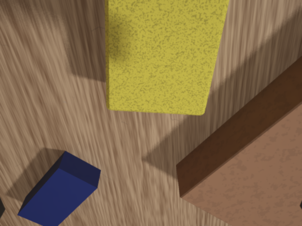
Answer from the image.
Question: Estimate the depth separation of the block seen at (60, 191) relative to the spot at pixel (256, 72).
[1] 32 mm
[2] 58 mm
Answer: 1

Question: Let me know the depth of the sponge seen at (162, 54).
[1] 136 mm
[2] 338 mm
[3] 215 mm
Answer: 1

Question: What's the z-distance of the spot at pixel (35, 206) from the camera?
[1] 346 mm
[2] 142 mm
[3] 91 mm
[4] 222 mm
Answer: 4

Question: The spot at pixel (166, 85) is how far from the camera?
[1] 68 mm
[2] 214 mm
[3] 100 mm
[4] 146 mm
Answer: 4

Question: What's the range from the camera to the spot at pixel (219, 176)?
[1] 35 mm
[2] 183 mm
[3] 105 mm
[4] 61 mm
Answer: 2

Question: The spot at pixel (180, 206) — depth?
[1] 631 mm
[2] 254 mm
[3] 161 mm
[4] 400 mm
Answer: 2

Question: Based on this photo, what's the distance between the block seen at (60, 191) and the sponge seen at (162, 54)?
[1] 350 mm
[2] 140 mm
[3] 221 mm
[4] 89 mm
Answer: 2

